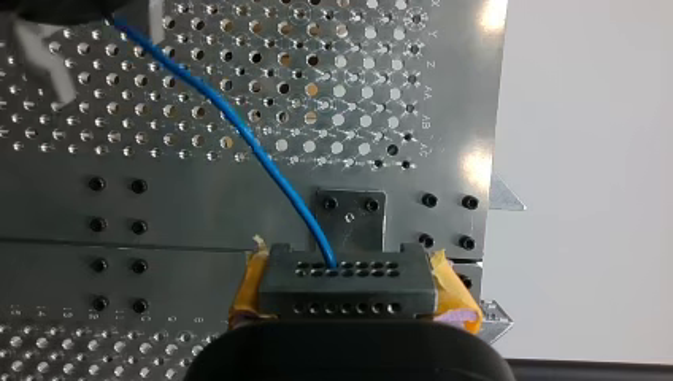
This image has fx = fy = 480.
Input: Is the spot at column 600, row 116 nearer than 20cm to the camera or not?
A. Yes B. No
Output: B.
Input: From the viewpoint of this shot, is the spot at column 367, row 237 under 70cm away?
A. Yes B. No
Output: A.
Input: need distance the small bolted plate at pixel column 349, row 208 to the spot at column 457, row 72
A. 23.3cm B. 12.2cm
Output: B.
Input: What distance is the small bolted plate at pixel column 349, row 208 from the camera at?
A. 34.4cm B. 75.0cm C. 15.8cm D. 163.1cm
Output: A.
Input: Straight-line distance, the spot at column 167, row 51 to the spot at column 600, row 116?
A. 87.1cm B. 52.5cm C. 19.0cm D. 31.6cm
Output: D.
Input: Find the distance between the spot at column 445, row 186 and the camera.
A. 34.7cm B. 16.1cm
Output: A.
